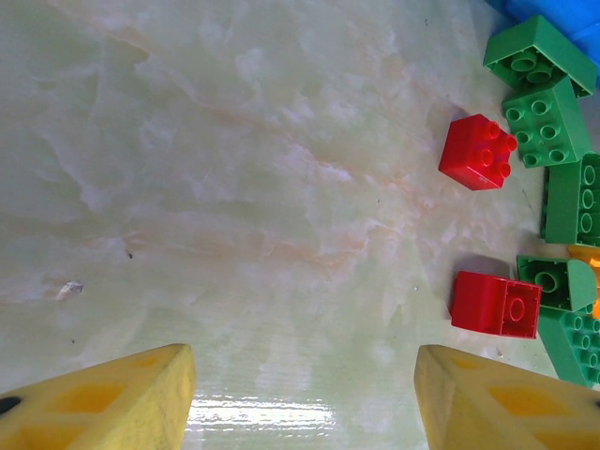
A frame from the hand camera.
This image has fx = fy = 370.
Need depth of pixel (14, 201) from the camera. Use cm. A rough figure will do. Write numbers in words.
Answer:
Twelve centimetres.
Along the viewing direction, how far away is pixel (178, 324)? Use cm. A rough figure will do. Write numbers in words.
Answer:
Fifteen centimetres.
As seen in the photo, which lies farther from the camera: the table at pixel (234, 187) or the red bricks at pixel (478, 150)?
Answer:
The red bricks.
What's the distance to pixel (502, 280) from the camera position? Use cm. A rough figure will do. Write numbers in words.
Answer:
Twenty centimetres.
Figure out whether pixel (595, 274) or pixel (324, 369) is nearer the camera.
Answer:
Pixel (324, 369).
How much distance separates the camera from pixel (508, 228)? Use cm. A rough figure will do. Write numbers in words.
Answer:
Twenty-four centimetres.
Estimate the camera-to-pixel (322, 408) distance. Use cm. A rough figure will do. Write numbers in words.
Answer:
Eighteen centimetres.
